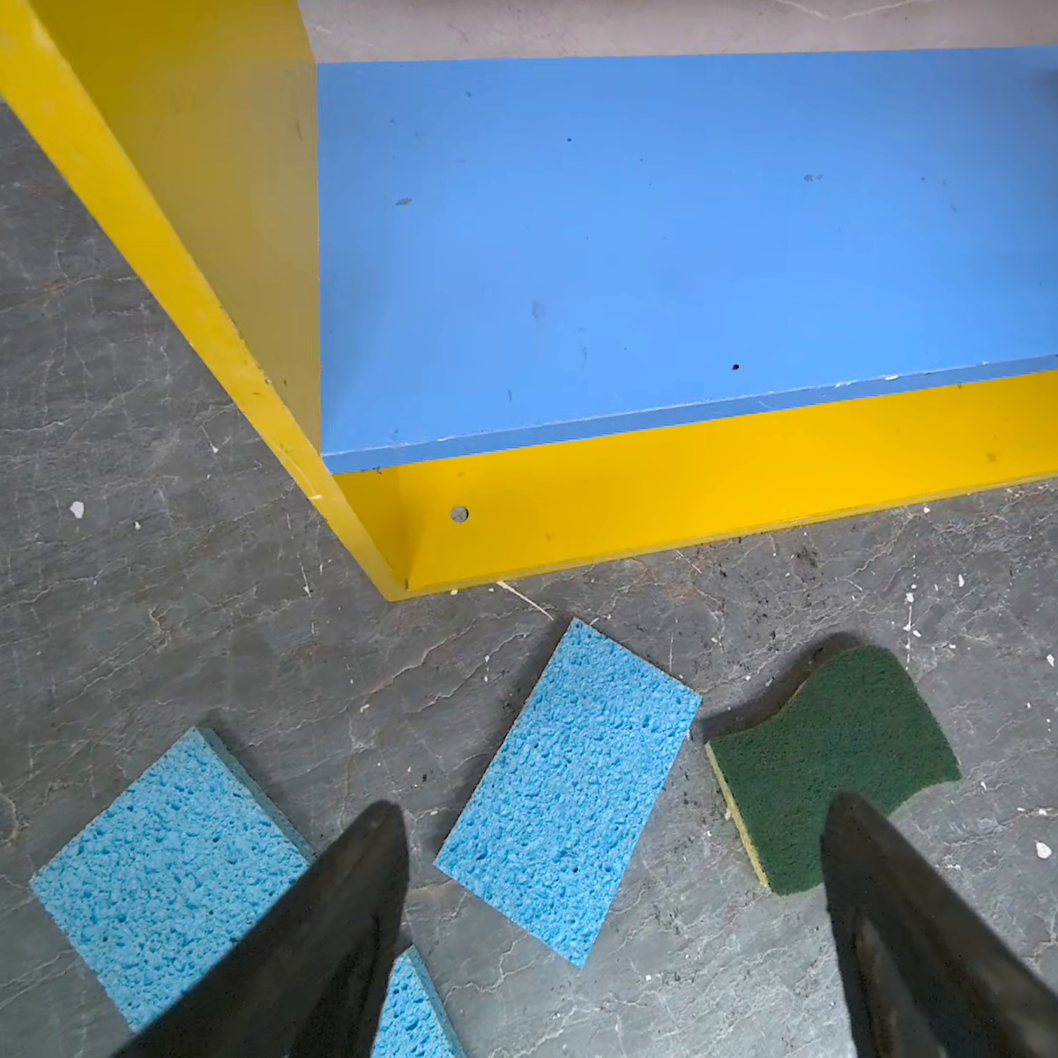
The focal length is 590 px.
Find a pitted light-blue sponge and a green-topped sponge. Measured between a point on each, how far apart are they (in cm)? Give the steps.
Pitted light-blue sponge: pixel (545, 835), depth ≈ 26.7 cm
Green-topped sponge: pixel (857, 736), depth ≈ 28.9 cm
Gap across the image ≈ 15.3 cm
Depth gap = 28.9 − 26.7 = 2.2 cm
Total distance = √(gap across the image² + depth gap²) = √(15.3² + 2.2²) = 15.5 cm
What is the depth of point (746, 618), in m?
0.34
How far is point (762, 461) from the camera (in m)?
0.37
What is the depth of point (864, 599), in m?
0.35
